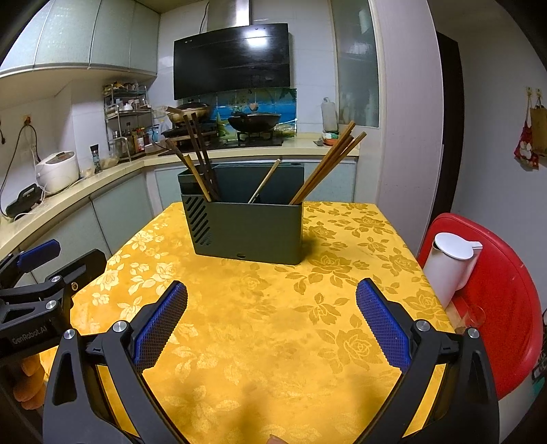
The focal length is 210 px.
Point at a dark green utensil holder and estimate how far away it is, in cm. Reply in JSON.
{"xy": [230, 229], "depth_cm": 35.3}
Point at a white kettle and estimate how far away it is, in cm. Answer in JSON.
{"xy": [439, 267], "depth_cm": 41.1}
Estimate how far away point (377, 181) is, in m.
0.747
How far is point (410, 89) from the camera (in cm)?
54.7
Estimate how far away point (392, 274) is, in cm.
31.8
